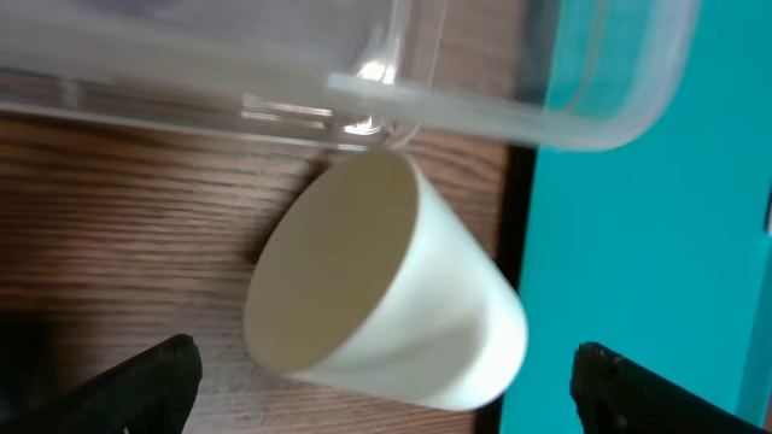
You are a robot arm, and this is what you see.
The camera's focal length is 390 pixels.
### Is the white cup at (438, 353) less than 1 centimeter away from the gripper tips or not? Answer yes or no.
No

